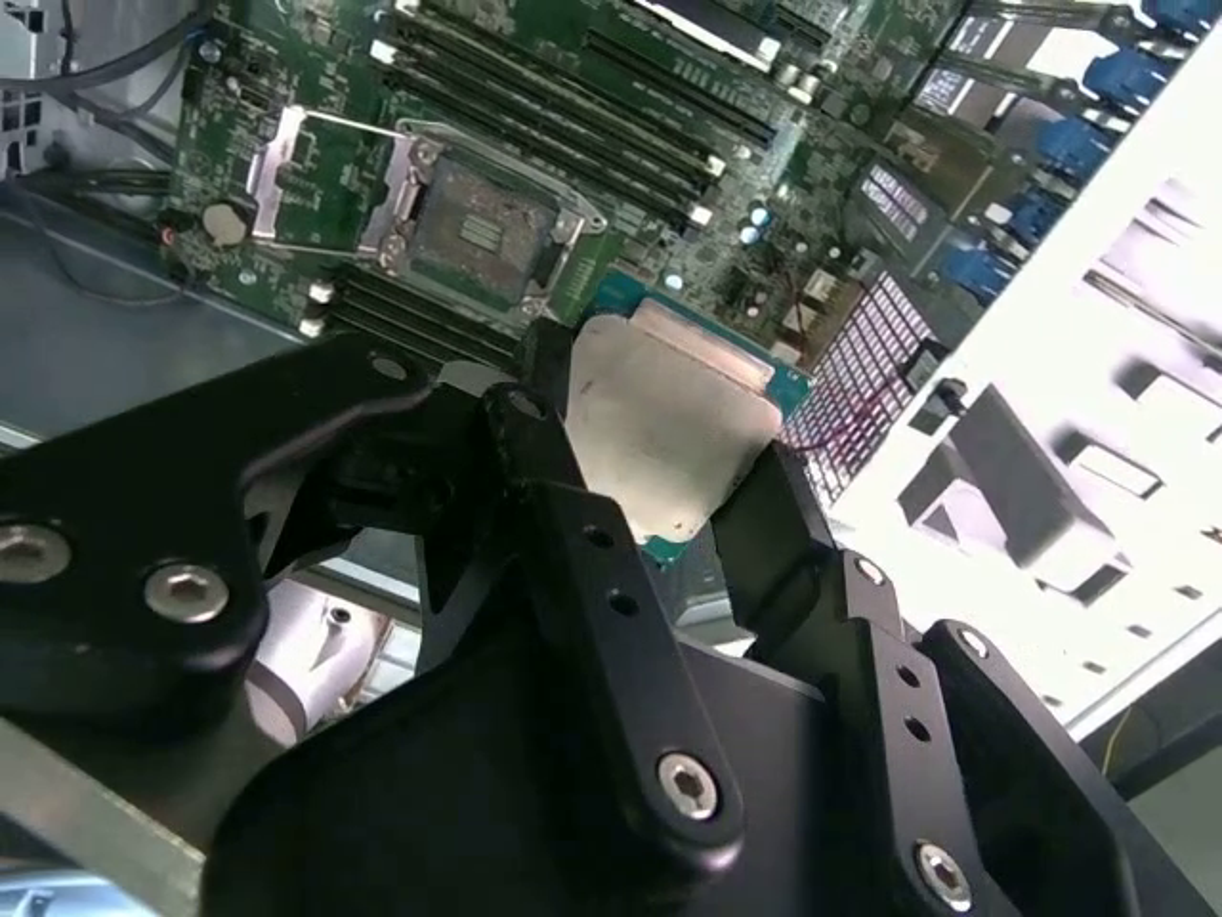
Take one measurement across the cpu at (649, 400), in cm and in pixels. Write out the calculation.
True span ≈ 4.4 cm
Endpoints: (575, 339), (741, 477)
Span in pixels = √((741 − 575)² + (477 − 339)²) = 216 px
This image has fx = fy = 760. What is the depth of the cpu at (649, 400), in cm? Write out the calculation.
Distance from the camera = focal length × true span ÷ span in pixels = 760 × 4.4 ÷ 216 = 15.5 cm
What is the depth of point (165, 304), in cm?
36.4
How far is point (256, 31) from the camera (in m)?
0.320
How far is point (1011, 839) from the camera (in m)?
0.095
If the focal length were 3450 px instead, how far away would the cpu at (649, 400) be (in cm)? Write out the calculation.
Distance from the camera = focal length × true span ÷ span in pixels = 3450 × 4.4 ÷ 216 = 70.3 cm
